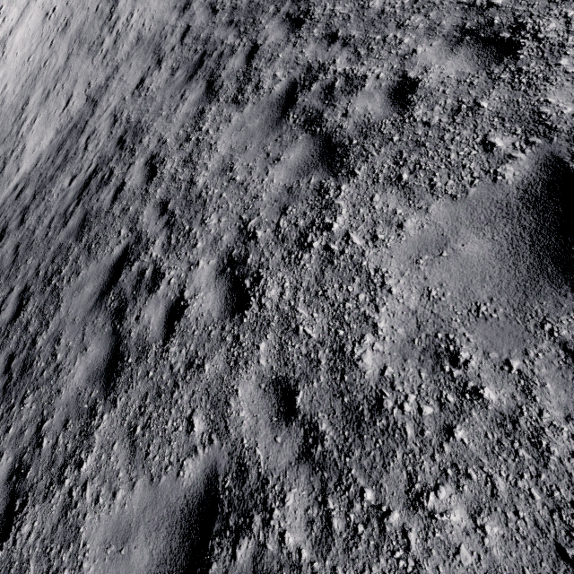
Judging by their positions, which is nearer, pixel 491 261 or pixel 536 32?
pixel 491 261

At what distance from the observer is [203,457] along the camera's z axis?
279 centimetres

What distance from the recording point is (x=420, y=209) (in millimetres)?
2861

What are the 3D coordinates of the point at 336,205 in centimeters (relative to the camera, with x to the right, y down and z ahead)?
(58, -95, 336)

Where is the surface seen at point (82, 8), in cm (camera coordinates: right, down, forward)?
(-938, -1275, 1314)

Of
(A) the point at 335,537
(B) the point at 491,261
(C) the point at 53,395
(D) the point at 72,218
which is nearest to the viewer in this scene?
(A) the point at 335,537

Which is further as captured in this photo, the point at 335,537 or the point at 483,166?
the point at 483,166

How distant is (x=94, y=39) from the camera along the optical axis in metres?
11.6

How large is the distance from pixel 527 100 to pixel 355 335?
114 inches

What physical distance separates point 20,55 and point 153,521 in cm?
2177

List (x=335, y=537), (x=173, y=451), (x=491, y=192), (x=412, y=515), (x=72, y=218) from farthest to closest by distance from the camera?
(x=72, y=218), (x=173, y=451), (x=491, y=192), (x=335, y=537), (x=412, y=515)

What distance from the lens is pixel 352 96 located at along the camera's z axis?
4.07 m

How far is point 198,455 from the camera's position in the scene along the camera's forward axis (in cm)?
282

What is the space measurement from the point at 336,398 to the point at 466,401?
0.96m

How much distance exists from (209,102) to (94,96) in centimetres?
703

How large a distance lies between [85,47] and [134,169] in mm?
10151

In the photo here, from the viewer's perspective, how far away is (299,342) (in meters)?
2.85

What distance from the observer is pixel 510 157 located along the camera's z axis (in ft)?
8.75

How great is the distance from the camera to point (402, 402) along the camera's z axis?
2238 millimetres

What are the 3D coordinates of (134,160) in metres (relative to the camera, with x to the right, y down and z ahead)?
(-3.52, -2.92, 6.60)

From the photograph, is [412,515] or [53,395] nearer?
[412,515]

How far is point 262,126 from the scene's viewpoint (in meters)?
4.79

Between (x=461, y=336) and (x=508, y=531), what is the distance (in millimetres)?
1194
